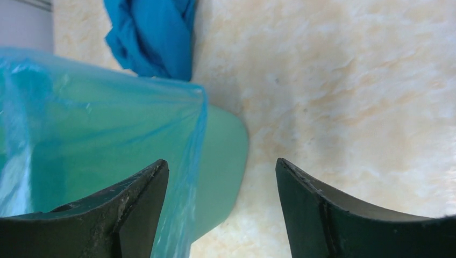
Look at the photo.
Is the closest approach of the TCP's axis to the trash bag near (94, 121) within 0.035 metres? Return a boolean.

False

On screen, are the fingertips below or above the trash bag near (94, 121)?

Below

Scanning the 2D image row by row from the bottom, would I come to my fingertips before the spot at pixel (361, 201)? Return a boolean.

False

